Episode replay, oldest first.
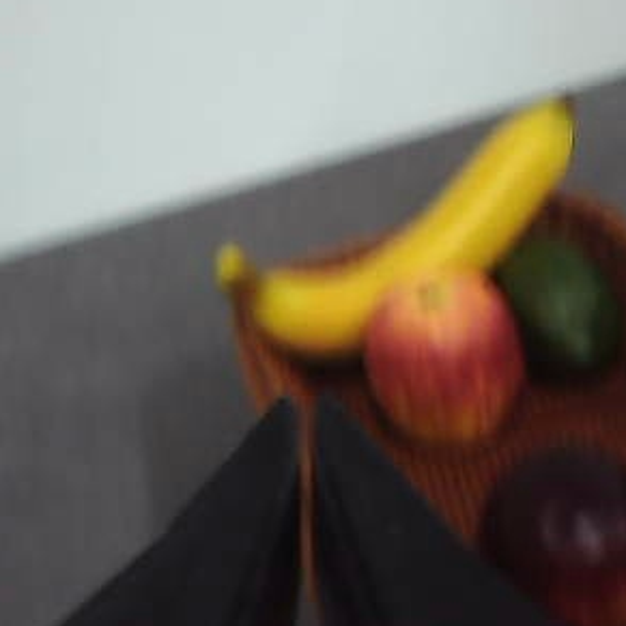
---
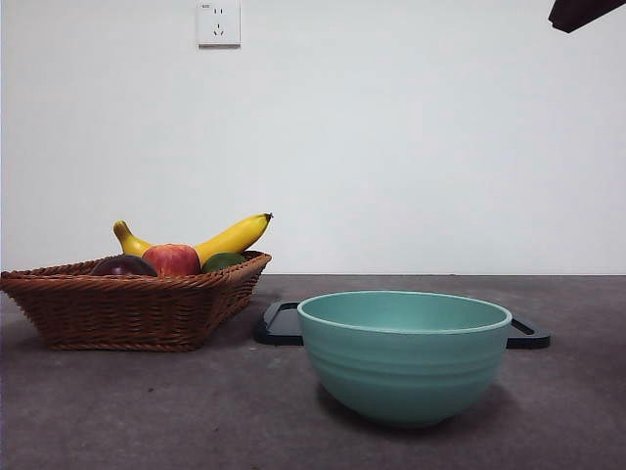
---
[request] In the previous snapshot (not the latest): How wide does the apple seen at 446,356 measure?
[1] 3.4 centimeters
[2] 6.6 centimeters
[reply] 2
